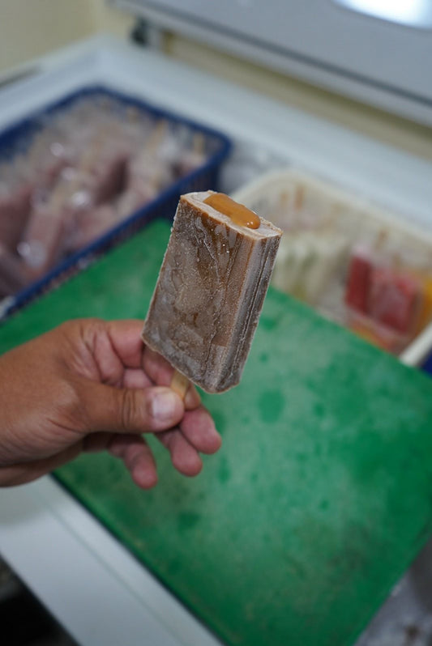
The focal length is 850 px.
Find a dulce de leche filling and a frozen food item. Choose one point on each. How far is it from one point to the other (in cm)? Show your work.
Dulce de leche filling: at (233, 210), depth ≈ 38.0 cm
Frozen food item: at (211, 288), depth ≈ 39.6 cm
Difference across the image ≈ 3.6 cm
Depth difference = 39.6 - 38.0 = 1.6 cm
Total distance = √(difference across the image² + depth difference²) = √(3.6² + 1.6²) = 3.9 cm
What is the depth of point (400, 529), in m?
0.527
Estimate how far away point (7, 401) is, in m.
0.457
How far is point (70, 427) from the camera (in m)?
0.453
